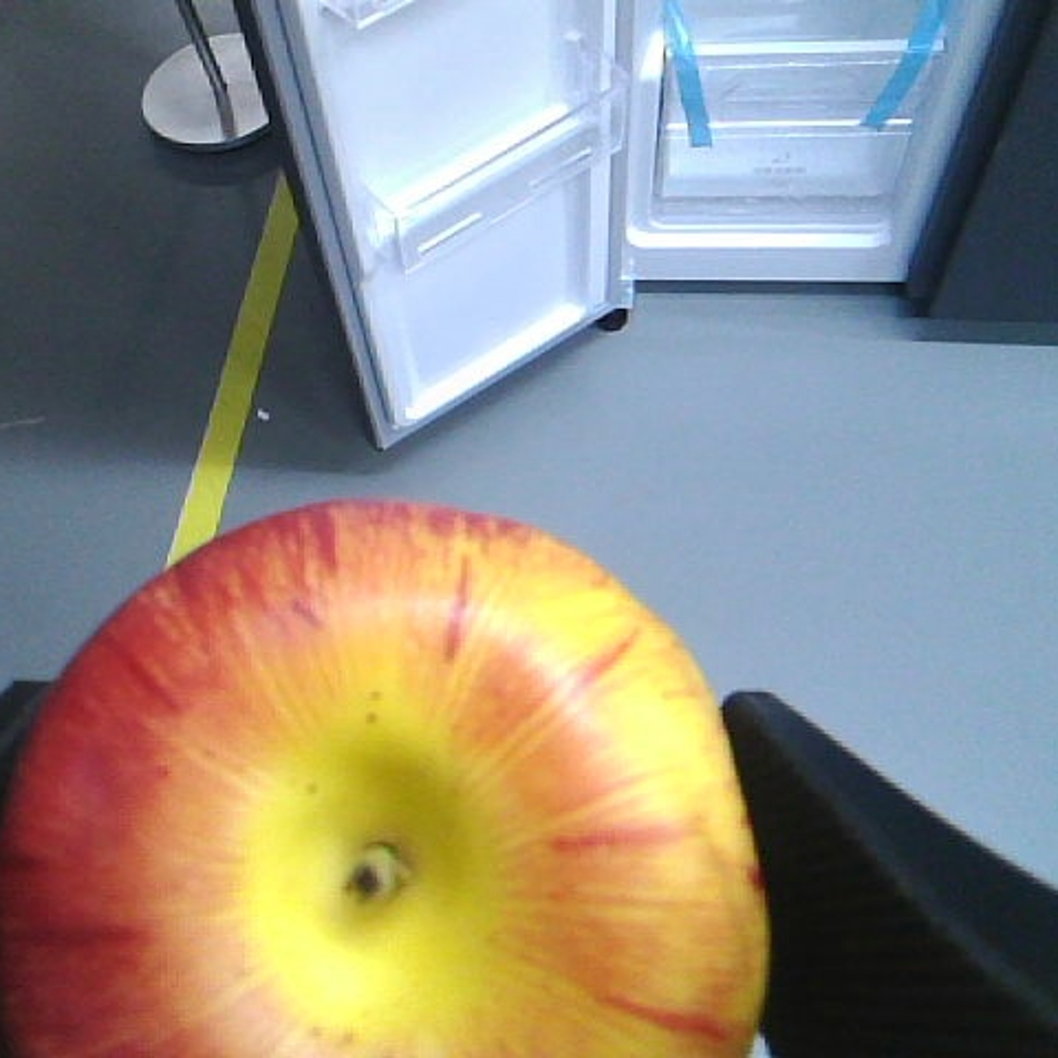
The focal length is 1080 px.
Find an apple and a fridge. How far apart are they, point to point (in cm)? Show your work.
Apple: pixel (380, 787), depth ≈ 9.4 cm
Fridge: pixel (512, 159), depth ≈ 106.7 cm
Offset in the image plane ≈ 36.9 cm
Depth offset = 106.7 − 9.4 = 97.3 cm
Distance = √(offset in the image plane² + depth offset²) = √(36.9² + 97.3²) = 104.1 cm
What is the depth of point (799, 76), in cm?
121.4
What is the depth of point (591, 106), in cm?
108.6
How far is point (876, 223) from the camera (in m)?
1.38
